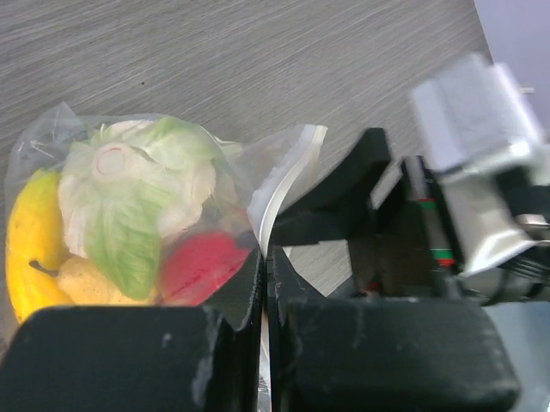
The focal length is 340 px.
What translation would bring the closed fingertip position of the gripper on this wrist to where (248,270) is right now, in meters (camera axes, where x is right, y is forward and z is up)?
(-0.005, -0.041, -0.002)

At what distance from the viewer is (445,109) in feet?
0.359

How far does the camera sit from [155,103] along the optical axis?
1.114 ft

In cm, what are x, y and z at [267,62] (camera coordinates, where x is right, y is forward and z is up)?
(-1.0, 39.2, 17.0)

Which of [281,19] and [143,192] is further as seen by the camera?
[281,19]

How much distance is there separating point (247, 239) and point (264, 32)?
274mm

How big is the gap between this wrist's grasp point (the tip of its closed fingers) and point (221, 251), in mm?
97

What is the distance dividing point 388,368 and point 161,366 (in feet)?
0.067

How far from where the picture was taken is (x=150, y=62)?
33.6 cm

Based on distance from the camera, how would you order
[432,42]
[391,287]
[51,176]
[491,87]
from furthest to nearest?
[432,42] > [51,176] > [391,287] > [491,87]

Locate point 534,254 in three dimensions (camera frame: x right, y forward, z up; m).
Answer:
(0.125, 0.161, -0.023)

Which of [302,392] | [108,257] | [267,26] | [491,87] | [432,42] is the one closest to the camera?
[302,392]

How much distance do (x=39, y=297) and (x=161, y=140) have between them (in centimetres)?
14.6

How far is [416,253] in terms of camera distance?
5.87 inches

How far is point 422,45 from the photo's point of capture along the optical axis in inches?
19.66

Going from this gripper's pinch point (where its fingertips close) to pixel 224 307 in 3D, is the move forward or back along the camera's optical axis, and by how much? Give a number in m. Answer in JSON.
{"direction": "back", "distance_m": 0.070}

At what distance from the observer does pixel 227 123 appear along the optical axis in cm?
37.3

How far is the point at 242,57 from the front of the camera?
37.8 centimetres

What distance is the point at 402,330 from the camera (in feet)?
0.107

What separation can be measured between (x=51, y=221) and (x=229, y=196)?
13.7 centimetres

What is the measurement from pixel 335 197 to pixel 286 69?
10.75 inches

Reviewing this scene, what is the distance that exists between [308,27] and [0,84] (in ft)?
1.072

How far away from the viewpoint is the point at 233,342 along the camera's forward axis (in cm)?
4.4

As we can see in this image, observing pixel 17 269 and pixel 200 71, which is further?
pixel 200 71

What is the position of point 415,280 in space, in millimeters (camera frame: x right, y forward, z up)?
(62, 150, -32)

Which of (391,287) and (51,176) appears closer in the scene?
(391,287)

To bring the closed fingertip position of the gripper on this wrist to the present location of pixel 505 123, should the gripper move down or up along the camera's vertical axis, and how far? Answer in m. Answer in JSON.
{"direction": "up", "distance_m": 0.043}
